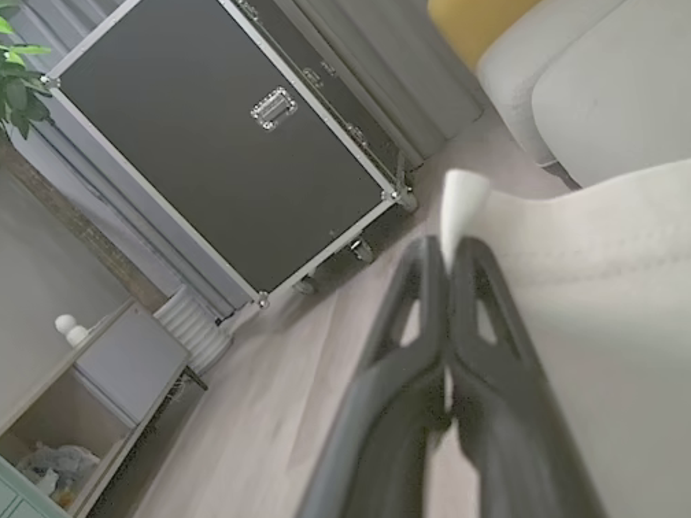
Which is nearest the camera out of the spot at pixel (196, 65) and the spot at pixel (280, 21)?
spot at pixel (196, 65)
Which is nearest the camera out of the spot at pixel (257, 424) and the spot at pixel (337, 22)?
spot at pixel (257, 424)
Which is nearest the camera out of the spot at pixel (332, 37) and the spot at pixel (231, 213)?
spot at pixel (231, 213)
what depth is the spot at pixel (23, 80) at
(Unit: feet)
9.8
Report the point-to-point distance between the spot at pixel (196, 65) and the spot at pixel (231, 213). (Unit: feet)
1.8
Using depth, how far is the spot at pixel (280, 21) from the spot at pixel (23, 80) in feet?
3.6
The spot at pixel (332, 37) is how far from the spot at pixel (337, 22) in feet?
0.3
